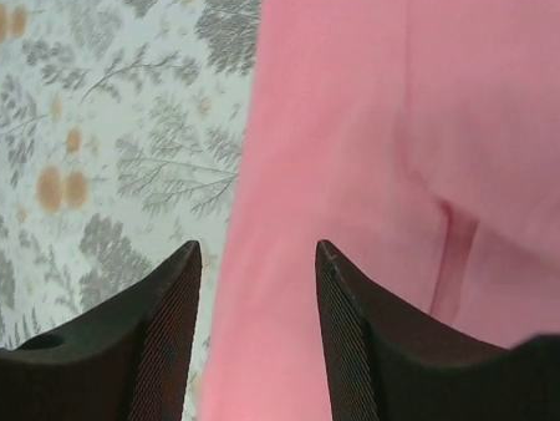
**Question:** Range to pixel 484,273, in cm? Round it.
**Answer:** The depth is 21 cm.

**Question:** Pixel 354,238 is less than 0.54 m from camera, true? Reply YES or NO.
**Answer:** YES

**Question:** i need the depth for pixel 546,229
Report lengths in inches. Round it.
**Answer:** 8 in.

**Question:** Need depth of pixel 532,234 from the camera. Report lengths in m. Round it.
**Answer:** 0.20 m, roughly.

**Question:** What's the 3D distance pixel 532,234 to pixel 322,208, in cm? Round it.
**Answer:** The distance is about 10 cm.

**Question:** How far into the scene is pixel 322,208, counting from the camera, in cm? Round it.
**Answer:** 25 cm.

